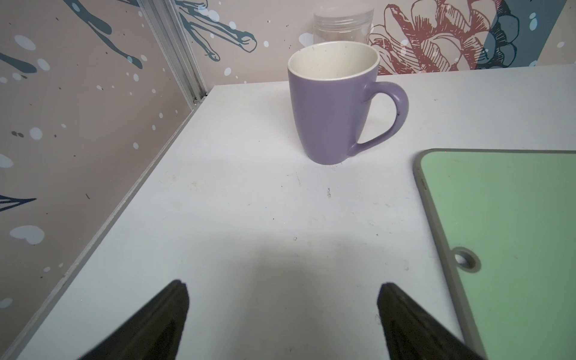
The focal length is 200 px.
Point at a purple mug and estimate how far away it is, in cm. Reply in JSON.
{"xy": [333, 70], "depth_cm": 22.1}
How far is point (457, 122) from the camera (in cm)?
25.9
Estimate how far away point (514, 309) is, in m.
0.130
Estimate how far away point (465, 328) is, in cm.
13.1
